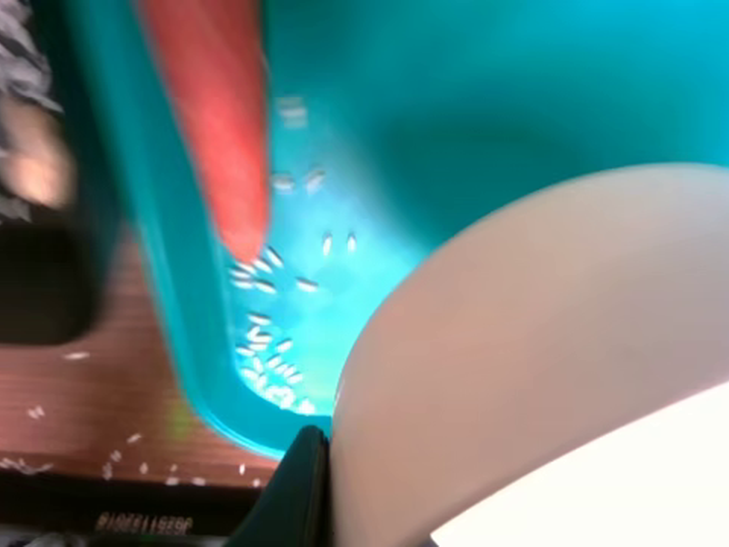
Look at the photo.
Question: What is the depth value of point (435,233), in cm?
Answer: 15

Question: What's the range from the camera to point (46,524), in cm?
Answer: 23

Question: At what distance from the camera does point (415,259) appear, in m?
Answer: 0.16

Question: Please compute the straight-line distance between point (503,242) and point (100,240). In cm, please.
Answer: 13

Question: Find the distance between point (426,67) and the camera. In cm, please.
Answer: 12

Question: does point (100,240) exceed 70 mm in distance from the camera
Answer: Yes

